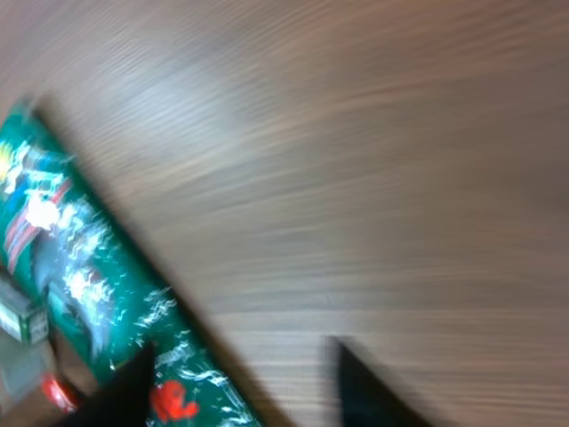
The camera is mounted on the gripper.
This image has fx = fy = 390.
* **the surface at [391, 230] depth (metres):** 0.17
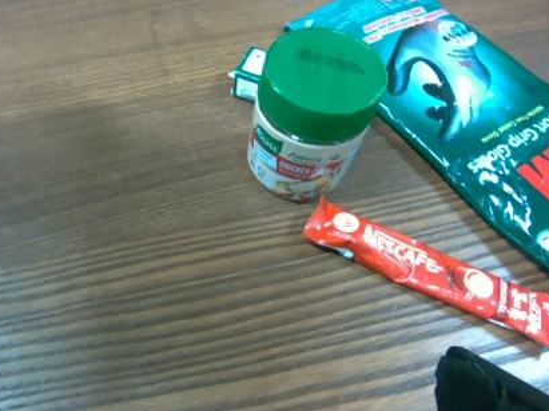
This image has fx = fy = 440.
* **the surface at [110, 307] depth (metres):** 0.23
